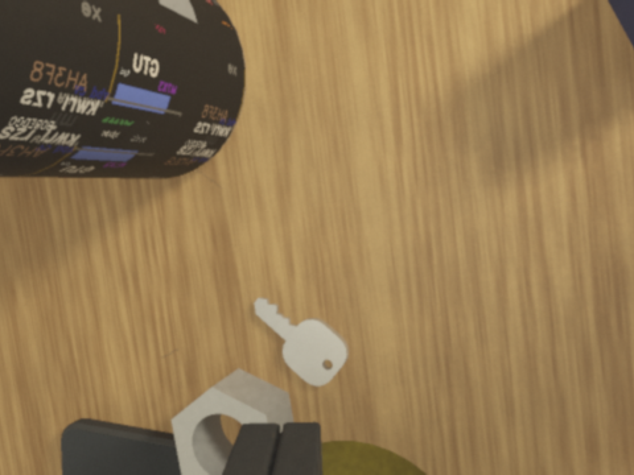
Not the pixel distance, the real one: how far is the spot at (144, 37) from the can seen at (82, 87)?
(A) 2.4 centimetres
(B) 3.9 centimetres
(C) 6.3 centimetres
=> A
Roughly how far is the key seen at (307, 343) from the nut seen at (208, 433) in the actual scene?
(A) 10.0 centimetres
(B) 5.3 centimetres
(C) 1.5 centimetres
(D) 2.8 centimetres
=> B
Pick the farther one: the can seen at (82, 87) or the nut seen at (208, 433).
(A) the can
(B) the nut
=> B
Length of the straight line joining the spot at (613, 416) and the spot at (134, 471)?
(A) 26.7 centimetres
(B) 18.3 centimetres
(C) 39.0 centimetres
(D) 56.9 centimetres
=> B
What's the camera depth reading for the key seen at (307, 343)?
(A) 41.5 centimetres
(B) 4.4 centimetres
(C) 9.3 centimetres
(D) 19.7 centimetres
=> D
